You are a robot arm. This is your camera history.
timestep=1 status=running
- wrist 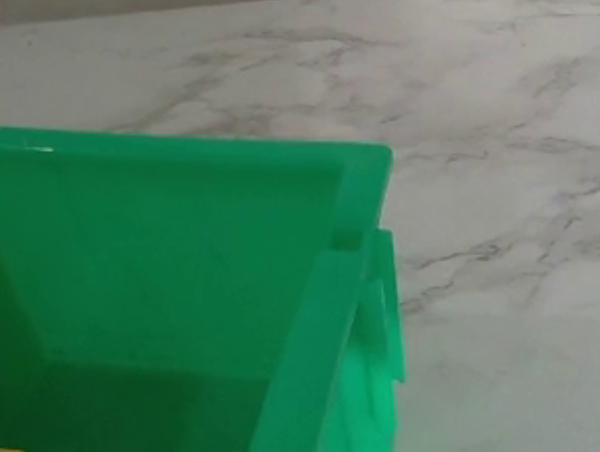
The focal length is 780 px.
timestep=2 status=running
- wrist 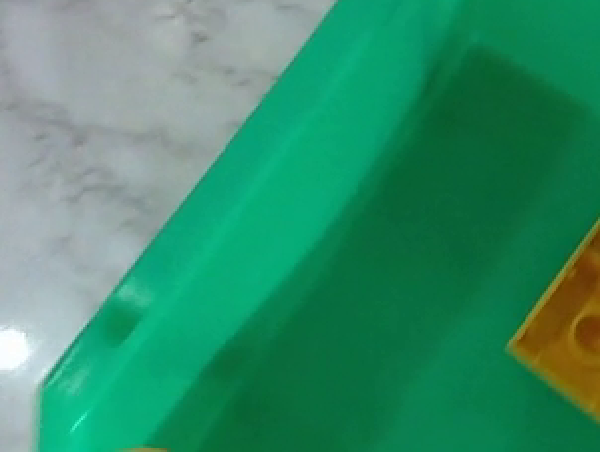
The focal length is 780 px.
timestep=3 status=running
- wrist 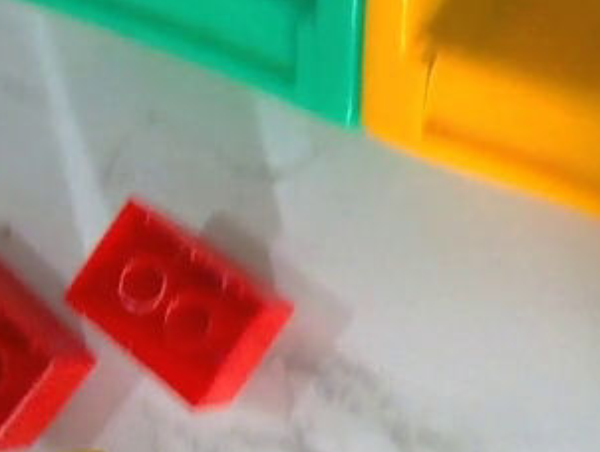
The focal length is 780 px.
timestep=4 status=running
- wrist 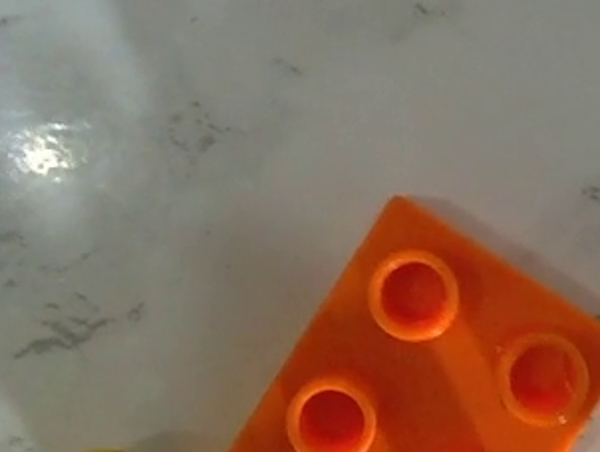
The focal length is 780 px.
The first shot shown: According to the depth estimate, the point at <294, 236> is 19 centimeters from the camera.
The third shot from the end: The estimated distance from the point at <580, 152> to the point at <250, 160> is 11 centimeters.
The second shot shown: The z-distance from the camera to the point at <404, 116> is 20 centimeters.
